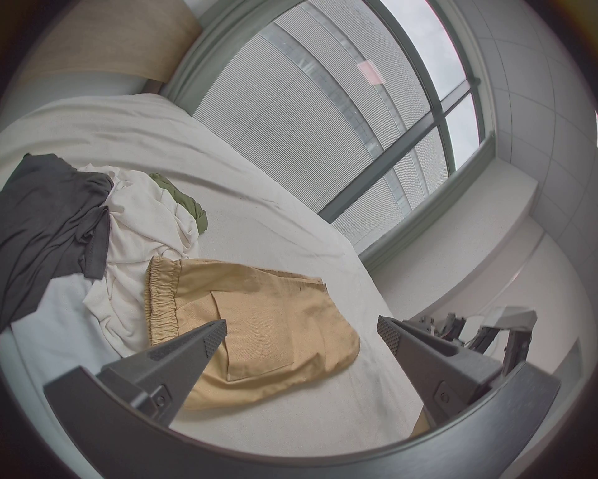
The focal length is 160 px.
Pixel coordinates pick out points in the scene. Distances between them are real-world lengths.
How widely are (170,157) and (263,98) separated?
2.818ft

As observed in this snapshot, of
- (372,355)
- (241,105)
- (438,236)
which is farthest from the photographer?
(438,236)

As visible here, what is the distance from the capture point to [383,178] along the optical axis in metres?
1.323

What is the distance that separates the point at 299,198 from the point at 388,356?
1.256 metres

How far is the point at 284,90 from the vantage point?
0.834 meters

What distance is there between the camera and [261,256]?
1.331ft

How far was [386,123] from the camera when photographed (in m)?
1.099

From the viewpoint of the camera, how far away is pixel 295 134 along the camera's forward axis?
41.05 inches

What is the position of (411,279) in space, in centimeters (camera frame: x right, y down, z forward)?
(136.5, 47.7, 166.5)

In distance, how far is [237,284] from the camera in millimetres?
239

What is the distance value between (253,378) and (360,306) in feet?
2.017

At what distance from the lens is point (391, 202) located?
1.504 meters

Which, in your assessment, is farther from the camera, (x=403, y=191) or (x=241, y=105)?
(x=403, y=191)

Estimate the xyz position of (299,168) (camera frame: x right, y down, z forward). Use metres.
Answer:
(0.012, -0.561, 1.216)

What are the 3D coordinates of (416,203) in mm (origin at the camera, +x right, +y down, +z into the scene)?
(1355, -414, 1579)

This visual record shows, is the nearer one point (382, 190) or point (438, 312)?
point (382, 190)

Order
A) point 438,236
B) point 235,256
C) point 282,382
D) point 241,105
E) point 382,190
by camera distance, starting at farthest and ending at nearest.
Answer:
1. point 438,236
2. point 382,190
3. point 241,105
4. point 235,256
5. point 282,382

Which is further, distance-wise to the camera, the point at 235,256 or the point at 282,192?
the point at 282,192

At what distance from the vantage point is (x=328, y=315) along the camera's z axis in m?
0.434

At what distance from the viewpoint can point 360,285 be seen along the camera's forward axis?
861 millimetres

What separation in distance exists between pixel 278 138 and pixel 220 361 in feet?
4.061

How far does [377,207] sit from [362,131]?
74.1cm

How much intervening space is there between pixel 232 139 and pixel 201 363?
1.225 m
